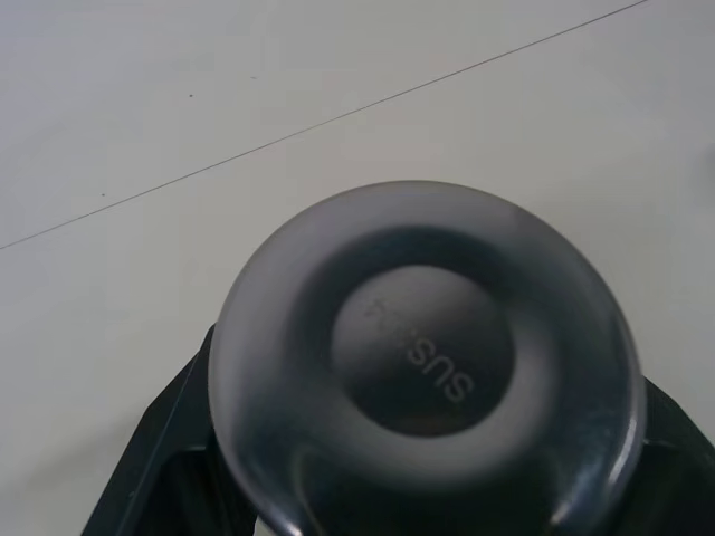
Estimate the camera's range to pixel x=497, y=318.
around 6.1 centimeters

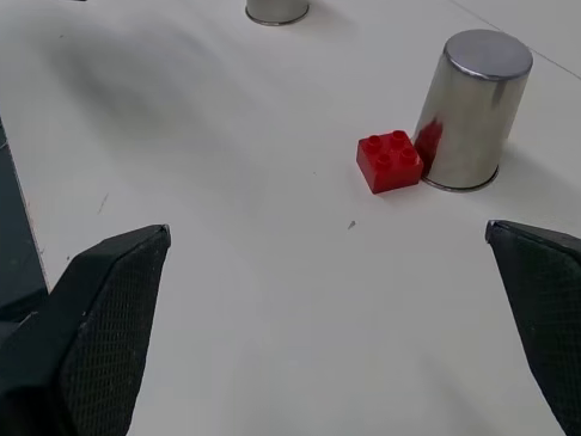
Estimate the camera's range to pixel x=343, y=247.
around 26.5 centimeters

